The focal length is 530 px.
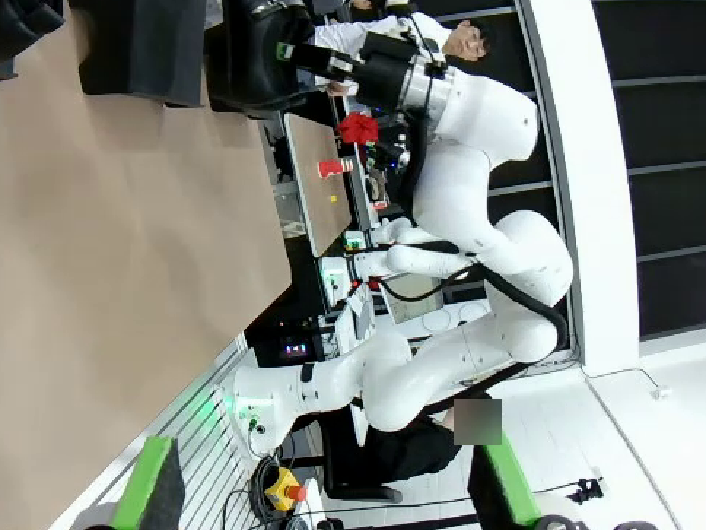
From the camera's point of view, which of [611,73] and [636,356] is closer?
[611,73]

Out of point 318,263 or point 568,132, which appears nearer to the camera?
point 318,263

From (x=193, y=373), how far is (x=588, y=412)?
3503 millimetres

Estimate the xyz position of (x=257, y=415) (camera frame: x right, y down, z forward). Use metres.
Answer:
(-0.205, 0.322, 1.093)

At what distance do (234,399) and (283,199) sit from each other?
3.890 ft

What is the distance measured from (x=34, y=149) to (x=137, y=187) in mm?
198

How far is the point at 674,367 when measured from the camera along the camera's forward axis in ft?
11.765

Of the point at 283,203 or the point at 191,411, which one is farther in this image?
the point at 283,203

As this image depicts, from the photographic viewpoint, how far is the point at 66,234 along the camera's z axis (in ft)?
1.572

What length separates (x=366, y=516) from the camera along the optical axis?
8.962 feet

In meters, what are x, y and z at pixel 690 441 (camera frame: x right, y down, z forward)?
(2.141, 1.066, 2.727)

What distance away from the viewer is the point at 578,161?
147.18 inches

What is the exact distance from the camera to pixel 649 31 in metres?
3.388

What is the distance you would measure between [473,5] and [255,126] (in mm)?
3340

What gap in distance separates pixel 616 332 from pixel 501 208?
1.391 m

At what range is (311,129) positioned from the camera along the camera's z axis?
7.596 feet

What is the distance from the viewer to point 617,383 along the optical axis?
3.661m

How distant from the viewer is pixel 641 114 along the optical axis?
357.2 cm

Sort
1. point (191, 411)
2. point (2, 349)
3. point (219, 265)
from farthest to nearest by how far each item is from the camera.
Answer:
point (191, 411), point (219, 265), point (2, 349)

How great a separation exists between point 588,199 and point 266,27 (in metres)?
3.763

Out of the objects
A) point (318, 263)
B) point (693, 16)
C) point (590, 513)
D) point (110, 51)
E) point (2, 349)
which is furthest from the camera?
point (693, 16)

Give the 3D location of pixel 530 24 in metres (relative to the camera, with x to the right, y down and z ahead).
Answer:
(1.374, -1.868, 3.660)

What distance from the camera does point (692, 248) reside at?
3716mm
